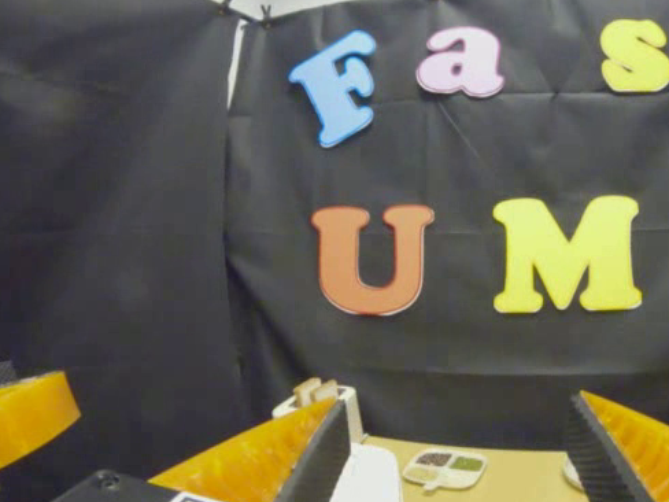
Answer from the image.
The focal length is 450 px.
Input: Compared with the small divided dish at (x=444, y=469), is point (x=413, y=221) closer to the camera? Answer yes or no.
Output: no
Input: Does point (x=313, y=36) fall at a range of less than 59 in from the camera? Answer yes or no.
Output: yes
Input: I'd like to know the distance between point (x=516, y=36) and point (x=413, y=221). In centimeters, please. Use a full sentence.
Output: The segment joining point (x=516, y=36) and point (x=413, y=221) has a length of 64.8 cm.
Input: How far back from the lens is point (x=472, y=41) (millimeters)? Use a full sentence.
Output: Point (x=472, y=41) lies at roughly 1041 mm from the camera.
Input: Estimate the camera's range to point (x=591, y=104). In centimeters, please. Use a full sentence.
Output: The z-distance from the camera to point (x=591, y=104) is 91.8 cm.
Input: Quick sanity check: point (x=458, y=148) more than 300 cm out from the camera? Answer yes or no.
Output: no
